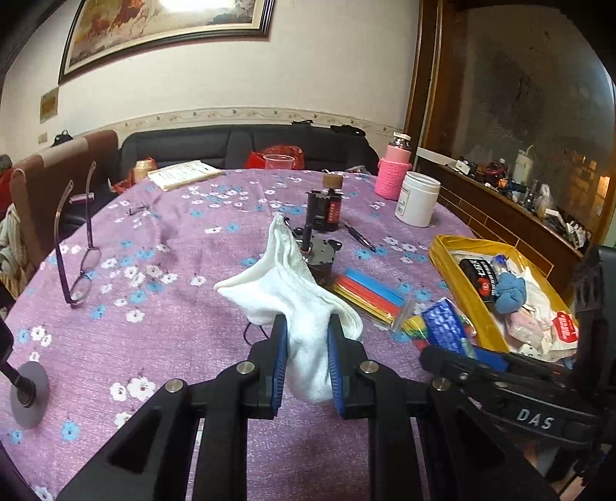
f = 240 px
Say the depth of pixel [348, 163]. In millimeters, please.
About 1527 mm from the camera.
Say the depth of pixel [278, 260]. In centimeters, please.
Close to 13.6 cm.
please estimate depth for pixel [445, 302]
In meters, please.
Roughly 0.141 m from the viewpoint.
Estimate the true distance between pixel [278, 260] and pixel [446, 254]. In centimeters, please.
About 29.1 cm, straight-line.
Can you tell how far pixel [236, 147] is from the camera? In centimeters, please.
I'd estimate 131.1 cm.
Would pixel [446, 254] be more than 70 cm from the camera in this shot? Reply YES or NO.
NO
